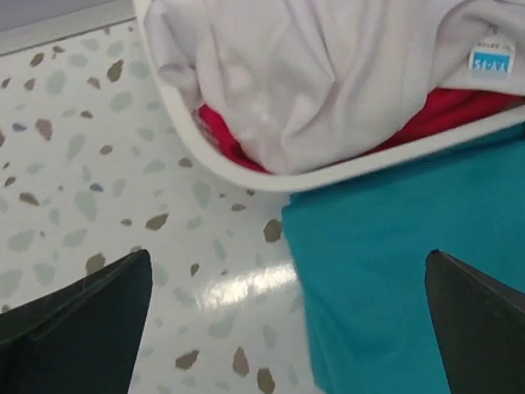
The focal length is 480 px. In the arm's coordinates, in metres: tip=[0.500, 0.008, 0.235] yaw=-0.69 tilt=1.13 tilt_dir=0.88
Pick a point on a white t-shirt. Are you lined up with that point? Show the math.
White t-shirt: at (379, 19)
Going straight down, the gripper lands at: (294, 305)
Error right in the picture: about 0.052 m
Error up in the picture: about 0.158 m
Picture right, in the arm's axes = (cos(yaw), sin(yaw)) = (cos(-0.69), sin(-0.69)) = (0.771, -0.637)
Picture up, in the arm's axes = (-sin(yaw), cos(yaw)) = (0.637, 0.771)
Move = error right * picture right + error up * picture up = 0.052 * (0.771, -0.637) + 0.158 * (0.637, 0.771) = (0.141, 0.089) m
Target = tip + move = (0.500, 0.008) + (0.141, 0.089) = (0.641, 0.097) m
Length of the move = sqrt(0.141^2 + 0.089^2) = 0.167 m
Lined up (within 0.02 m)? 0.167 >= 0.02, so no
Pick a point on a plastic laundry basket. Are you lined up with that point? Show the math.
Plastic laundry basket: at (398, 155)
Going straight down, the gripper lands at: (294, 305)
Error right in the picture: about 0.066 m
Error up in the picture: about 0.085 m
Picture right, in the arm's axes = (cos(yaw), sin(yaw)) = (cos(-0.69), sin(-0.69)) = (0.771, -0.637)
Picture up, in the arm's axes = (-sin(yaw), cos(yaw)) = (0.637, 0.771)
Move = error right * picture right + error up * picture up = 0.066 * (0.771, -0.637) + 0.085 * (0.637, 0.771) = (0.105, 0.023) m
Target = tip + move = (0.500, 0.008) + (0.105, 0.023) = (0.605, 0.031) m
Length of the move = sqrt(0.105^2 + 0.023^2) = 0.107 m
Lined up (within 0.02 m)? 0.107 >= 0.02, so no
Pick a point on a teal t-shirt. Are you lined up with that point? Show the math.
Teal t-shirt: at (512, 227)
Going straight down, the gripper lands at: (294, 305)
Error right in the picture: about 0.161 m
Error up in the picture: about 0.054 m
Picture right, in the arm's axes = (cos(yaw), sin(yaw)) = (cos(-0.69), sin(-0.69)) = (0.771, -0.637)
Picture up, in the arm's axes = (-sin(yaw), cos(yaw)) = (0.637, 0.771)
Move = error right * picture right + error up * picture up = 0.161 * (0.771, -0.637) + 0.054 * (0.637, 0.771) = (0.159, -0.061) m
Target = tip + move = (0.500, 0.008) + (0.159, -0.061) = (0.659, -0.053) m
Length of the move = sqrt(0.159^2 + (-0.061)^2) = 0.170 m
Lined up (within 0.02 m)? 0.170 >= 0.02, so no
